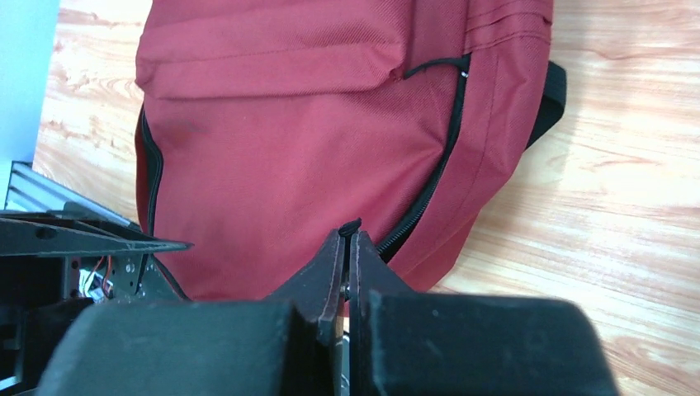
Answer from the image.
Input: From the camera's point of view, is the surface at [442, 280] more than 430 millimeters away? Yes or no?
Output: no
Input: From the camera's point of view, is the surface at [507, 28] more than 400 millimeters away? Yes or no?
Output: no
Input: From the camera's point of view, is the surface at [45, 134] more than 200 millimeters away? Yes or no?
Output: yes
